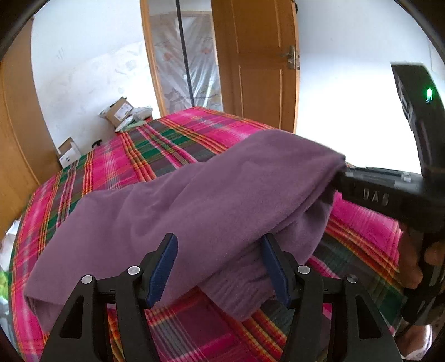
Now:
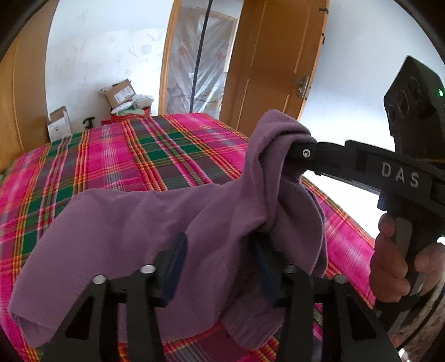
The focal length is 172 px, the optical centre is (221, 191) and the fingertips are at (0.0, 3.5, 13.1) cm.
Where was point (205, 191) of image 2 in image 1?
[187, 170]
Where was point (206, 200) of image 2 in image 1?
[188, 178]
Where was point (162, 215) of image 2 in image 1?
[148, 199]
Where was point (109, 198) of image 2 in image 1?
[104, 196]
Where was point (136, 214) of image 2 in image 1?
[127, 203]
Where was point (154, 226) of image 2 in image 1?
[141, 210]
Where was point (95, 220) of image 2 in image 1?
[92, 214]
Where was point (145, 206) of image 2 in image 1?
[133, 195]
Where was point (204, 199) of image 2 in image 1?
[186, 177]
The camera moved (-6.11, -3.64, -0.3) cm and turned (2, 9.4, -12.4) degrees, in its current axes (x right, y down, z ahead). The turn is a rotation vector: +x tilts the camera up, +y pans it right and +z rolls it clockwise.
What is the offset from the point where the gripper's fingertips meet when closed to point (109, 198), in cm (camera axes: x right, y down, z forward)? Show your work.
Same point in image 1: (104, 196)
Lens distortion: too large to triangulate
Estimated depth ≈ 18.4 cm
Right of the camera ≈ -14.3 cm
Down from the camera ≈ 0.9 cm
From the fingertips = (right, down, depth) - fingertips = (-14.3, 0.9, 18.4) - (0.0, 3.5, 13.1) = (-14.3, -2.6, 5.3) cm
Between the fingers? no
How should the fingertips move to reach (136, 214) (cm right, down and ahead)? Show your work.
Same point in image 1: (127, 203)
Lens distortion: too large to triangulate
Estimated depth ≈ 18.8 cm
Right of the camera ≈ -10.2 cm
Down from the camera ≈ 2.7 cm
From the fingertips = (right, down, depth) - fingertips = (-10.2, 2.7, 18.8) - (0.0, 3.5, 13.1) = (-10.2, -0.8, 5.7) cm
Between the fingers? no
